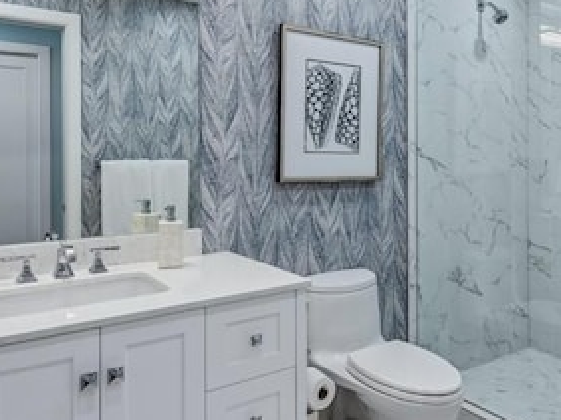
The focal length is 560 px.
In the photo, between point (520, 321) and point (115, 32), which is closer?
point (115, 32)

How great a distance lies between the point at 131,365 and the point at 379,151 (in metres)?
1.64

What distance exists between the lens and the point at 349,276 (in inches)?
99.7

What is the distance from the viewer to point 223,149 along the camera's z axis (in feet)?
7.44

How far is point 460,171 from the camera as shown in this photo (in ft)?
9.58

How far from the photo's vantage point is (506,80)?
9.31 ft

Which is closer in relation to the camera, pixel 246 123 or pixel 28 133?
pixel 28 133

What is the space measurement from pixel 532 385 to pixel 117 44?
2449mm

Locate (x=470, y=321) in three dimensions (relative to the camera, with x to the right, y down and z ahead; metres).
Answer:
(1.02, 0.58, 3.01)

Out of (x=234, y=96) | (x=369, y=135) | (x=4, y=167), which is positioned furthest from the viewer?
(x=369, y=135)

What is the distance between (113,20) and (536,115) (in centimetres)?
208

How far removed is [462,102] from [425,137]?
11.0 inches

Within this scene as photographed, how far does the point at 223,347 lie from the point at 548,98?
6.81 feet

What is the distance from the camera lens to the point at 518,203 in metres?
2.94

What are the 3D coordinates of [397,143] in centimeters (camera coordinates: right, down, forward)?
(61, -35, 284)

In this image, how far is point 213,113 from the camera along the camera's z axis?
222 centimetres

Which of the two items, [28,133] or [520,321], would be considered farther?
[520,321]

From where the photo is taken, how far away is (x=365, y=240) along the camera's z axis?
274 centimetres

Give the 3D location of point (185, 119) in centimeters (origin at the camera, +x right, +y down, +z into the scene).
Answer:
(-36, -35, 215)

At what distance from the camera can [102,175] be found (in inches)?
79.9

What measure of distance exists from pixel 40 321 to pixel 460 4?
2471mm

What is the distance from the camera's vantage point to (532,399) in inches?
106

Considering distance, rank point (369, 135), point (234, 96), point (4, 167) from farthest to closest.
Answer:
point (369, 135)
point (234, 96)
point (4, 167)
